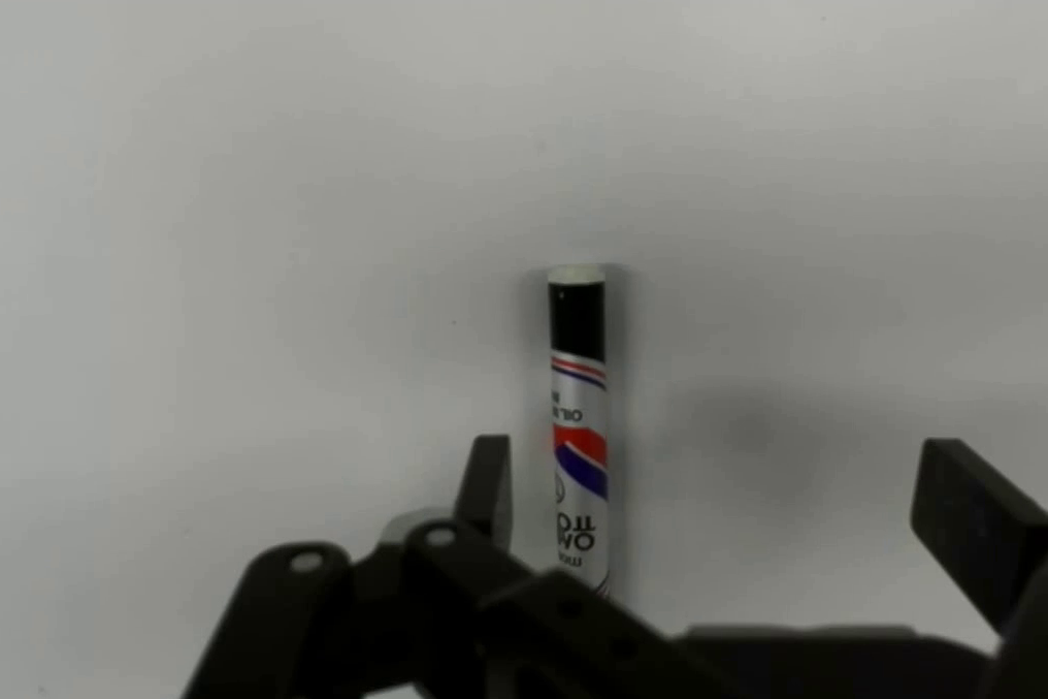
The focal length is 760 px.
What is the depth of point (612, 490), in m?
0.232
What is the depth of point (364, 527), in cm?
23.5
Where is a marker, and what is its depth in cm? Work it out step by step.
Position in the image: (579, 388)
Endpoints: (554, 430), (607, 429)
Size in the image = sqrt((607 - 554)^2 + (430 - 429)^2) = 53 px
Actual size: about 1.5 cm
Depth = focal length * actual size / size in the image = 760 * 1.5 / 53 = 21.5 cm
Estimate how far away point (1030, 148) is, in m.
0.207
